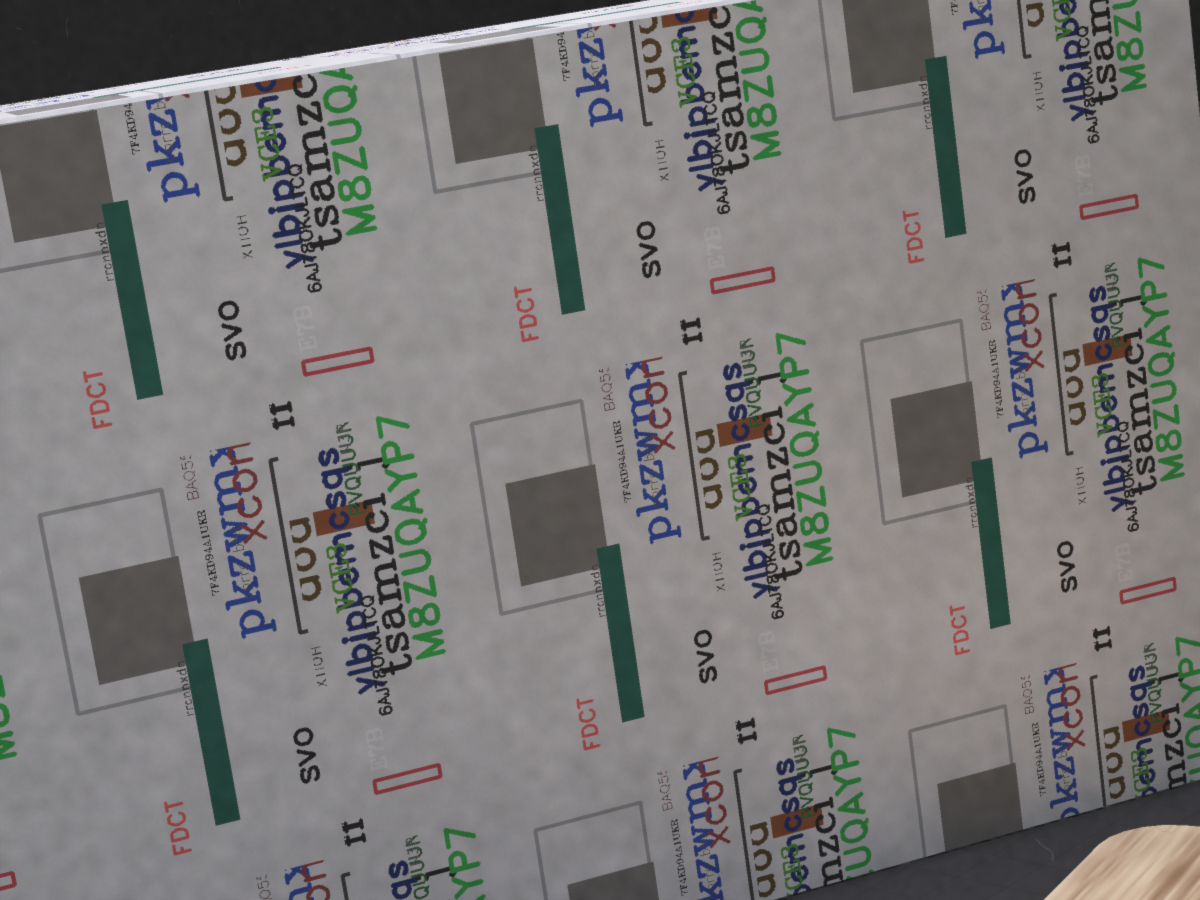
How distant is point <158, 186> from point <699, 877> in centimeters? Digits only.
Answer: 18.1
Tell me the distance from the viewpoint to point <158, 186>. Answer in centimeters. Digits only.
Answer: 47.9
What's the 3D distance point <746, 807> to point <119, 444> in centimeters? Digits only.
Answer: 15.2
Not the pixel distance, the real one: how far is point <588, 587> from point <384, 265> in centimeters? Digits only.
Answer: 7.8
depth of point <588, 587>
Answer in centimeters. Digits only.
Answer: 52.1
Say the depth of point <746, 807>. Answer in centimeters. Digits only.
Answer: 54.0
